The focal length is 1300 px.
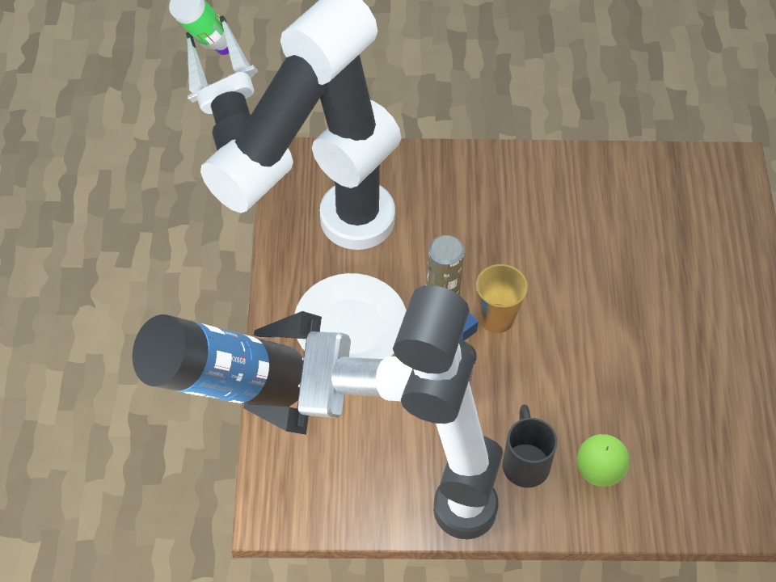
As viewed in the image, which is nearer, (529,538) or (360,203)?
(529,538)

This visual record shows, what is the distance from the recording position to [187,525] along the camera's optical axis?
2.542 metres

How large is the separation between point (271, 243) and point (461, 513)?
56.3 cm

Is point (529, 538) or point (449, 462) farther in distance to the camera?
point (529, 538)

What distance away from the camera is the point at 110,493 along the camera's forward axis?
257.6 centimetres

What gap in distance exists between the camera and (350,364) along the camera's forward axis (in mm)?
1572

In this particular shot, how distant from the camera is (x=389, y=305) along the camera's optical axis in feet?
6.605

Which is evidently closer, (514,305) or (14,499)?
(514,305)

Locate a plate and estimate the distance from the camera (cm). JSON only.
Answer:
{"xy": [356, 312], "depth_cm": 201.6}

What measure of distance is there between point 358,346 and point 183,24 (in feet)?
1.805

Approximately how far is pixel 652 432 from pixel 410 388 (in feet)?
1.867

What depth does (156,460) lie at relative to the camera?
8.582ft

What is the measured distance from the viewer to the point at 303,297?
2010mm

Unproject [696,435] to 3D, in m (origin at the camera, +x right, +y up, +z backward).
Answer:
(0.453, -0.212, -1.914)

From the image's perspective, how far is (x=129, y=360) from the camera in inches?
107.80

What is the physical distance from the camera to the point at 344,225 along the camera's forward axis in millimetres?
2066

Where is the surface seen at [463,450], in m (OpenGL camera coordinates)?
(0.095, -0.200, -1.636)

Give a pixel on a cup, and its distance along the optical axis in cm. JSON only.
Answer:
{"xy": [499, 292], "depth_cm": 200.5}

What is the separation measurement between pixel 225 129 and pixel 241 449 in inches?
18.27
